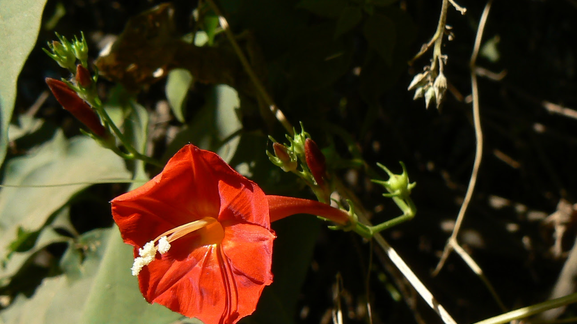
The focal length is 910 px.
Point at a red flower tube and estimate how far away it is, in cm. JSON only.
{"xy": [206, 237], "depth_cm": 12.5}
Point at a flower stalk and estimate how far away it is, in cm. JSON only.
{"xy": [88, 98], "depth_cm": 12.9}
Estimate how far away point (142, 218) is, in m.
0.12
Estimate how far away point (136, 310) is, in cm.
14.2
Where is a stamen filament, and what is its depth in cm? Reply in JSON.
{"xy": [165, 243], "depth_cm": 11.7}
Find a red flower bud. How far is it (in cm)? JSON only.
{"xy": [76, 106], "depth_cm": 12.4}
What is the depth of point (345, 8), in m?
0.14
